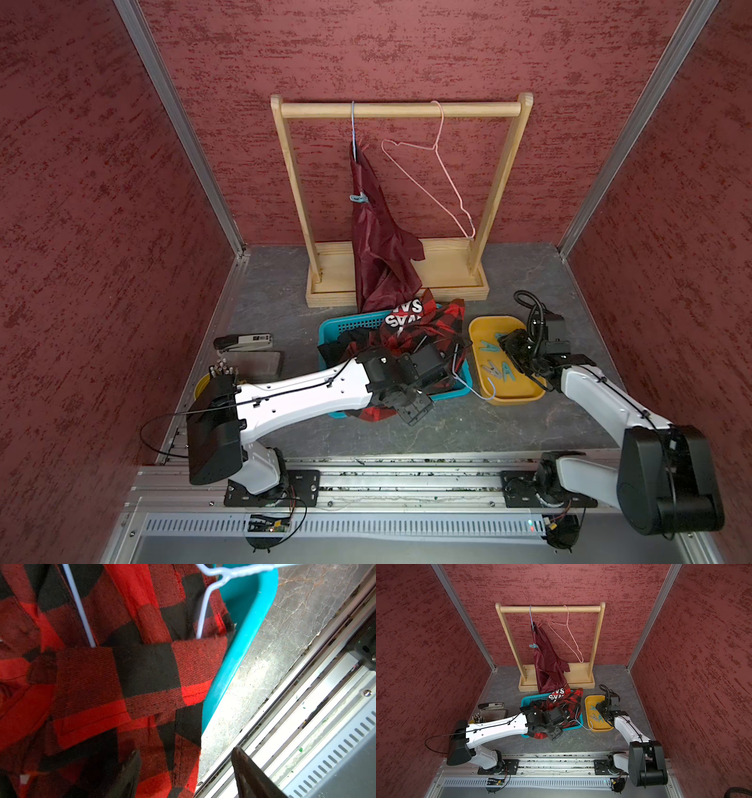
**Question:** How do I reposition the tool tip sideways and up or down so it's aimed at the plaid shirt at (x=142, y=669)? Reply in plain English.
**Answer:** Shift 1.2 inches left and 2.1 inches up.

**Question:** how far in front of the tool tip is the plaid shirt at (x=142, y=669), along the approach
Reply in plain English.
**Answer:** About 0.8 inches along the axis.

